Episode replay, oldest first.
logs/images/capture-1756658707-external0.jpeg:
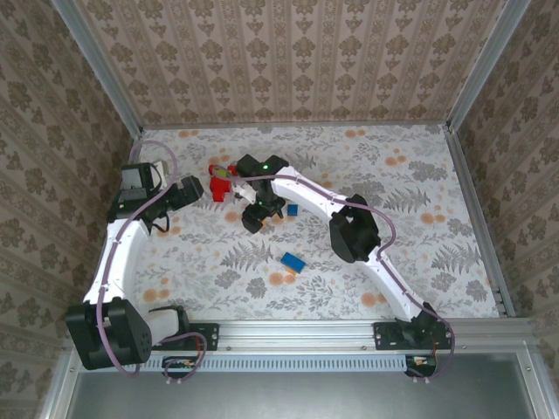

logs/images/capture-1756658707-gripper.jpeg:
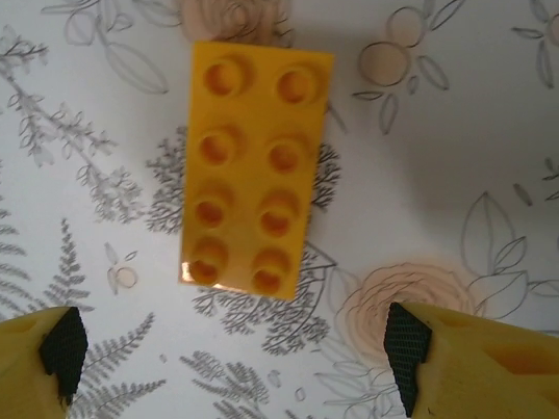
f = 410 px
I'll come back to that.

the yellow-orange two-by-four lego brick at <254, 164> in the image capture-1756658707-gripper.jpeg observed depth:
9.6 cm.
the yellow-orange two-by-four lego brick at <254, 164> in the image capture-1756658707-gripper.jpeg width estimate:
3.1 cm.
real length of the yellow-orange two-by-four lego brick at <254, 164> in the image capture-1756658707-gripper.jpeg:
6.2 cm.
